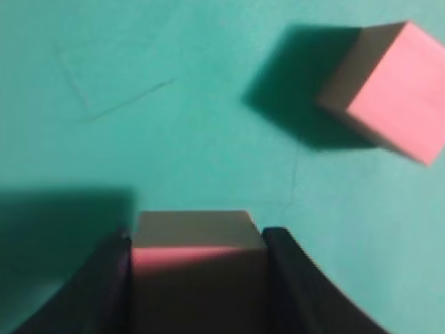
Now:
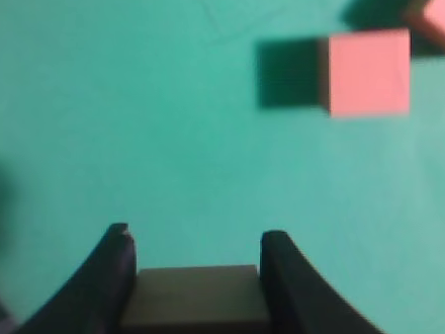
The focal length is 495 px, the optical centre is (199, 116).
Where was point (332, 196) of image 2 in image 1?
hidden
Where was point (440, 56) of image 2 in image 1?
[364, 148]
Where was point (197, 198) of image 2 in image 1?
out of view
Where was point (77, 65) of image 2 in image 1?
out of view
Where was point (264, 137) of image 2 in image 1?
hidden
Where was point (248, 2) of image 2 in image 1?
[122, 74]
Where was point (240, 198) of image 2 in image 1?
out of view
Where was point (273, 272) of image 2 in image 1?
on the gripper
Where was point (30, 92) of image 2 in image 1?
out of view
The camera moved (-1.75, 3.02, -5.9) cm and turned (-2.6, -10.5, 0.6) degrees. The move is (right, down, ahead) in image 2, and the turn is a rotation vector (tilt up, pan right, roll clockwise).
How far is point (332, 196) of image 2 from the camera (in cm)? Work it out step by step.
In image 1: hidden, so can't triangulate
Depth by eye ~ 23.4 cm
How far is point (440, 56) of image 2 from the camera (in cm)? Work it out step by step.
In image 1: (364, 148)
Lens distortion: small
With the camera's turn undone = (364, 148) rotated by (2.6, 10.5, -0.6) degrees = (472, 125)
Shift in y = 125 - 56 = 69 px
Pixels from centre = 125 - 116 = 9 px
Depth = (focal length * move down - pixels from centre * move ahead) / shift = (495 * 3.02 - 9 * (-5.9)) / 69 = (1494.9 - (-53.1)) / 69 = 1548 / 69 = 22.4 cm
